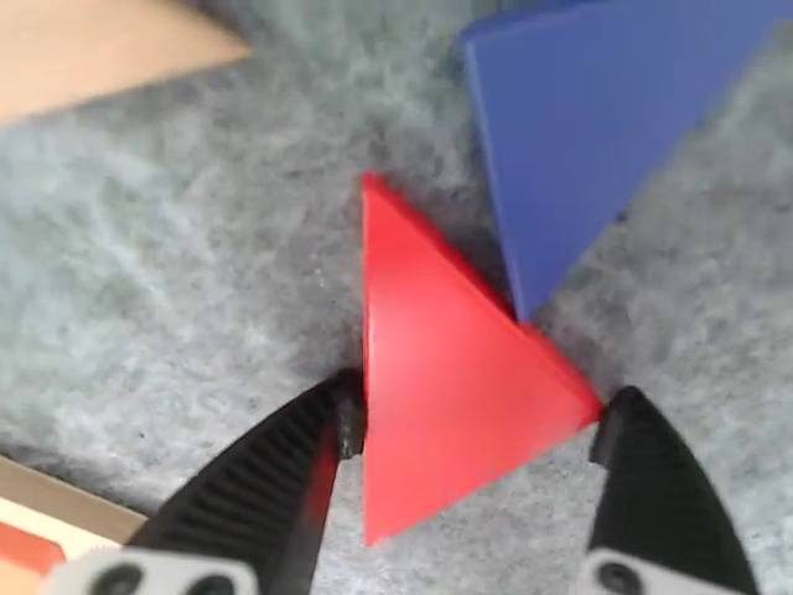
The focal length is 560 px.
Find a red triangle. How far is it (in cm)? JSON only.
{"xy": [472, 393], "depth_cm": 10.8}
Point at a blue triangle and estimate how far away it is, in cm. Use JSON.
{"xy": [587, 89], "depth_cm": 7.6}
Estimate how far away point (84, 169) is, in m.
0.09
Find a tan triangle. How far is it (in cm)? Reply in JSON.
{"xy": [70, 52], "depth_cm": 7.1}
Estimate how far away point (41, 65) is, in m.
0.07
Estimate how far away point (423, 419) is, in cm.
11.2
